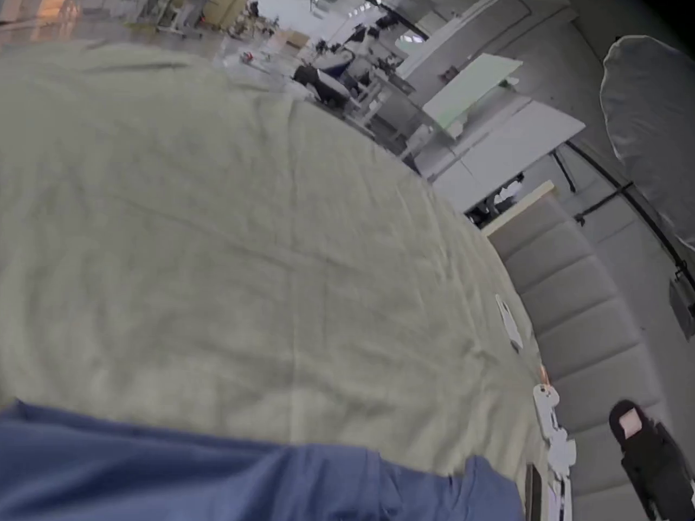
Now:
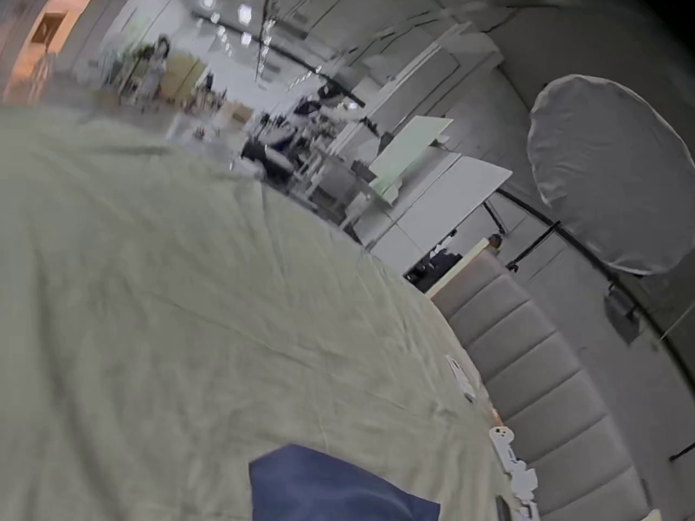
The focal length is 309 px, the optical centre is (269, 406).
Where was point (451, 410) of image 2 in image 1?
[491, 355]
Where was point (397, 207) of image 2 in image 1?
[461, 143]
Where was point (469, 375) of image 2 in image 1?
[519, 322]
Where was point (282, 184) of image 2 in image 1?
[337, 109]
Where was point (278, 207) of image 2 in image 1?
[311, 119]
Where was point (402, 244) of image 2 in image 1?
[465, 181]
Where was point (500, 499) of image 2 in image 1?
[532, 467]
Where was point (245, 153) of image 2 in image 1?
[296, 77]
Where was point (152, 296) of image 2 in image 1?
[105, 195]
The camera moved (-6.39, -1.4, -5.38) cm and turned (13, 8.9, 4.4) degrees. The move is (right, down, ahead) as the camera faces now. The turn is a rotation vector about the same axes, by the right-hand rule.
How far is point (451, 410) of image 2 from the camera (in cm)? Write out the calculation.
Same point in image 1: (491, 355)
Lens distortion: too large to triangulate
Depth: about 55.0 cm
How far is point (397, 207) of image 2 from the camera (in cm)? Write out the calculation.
Same point in image 1: (461, 143)
Lens distortion: too large to triangulate
Depth: about 297.9 cm
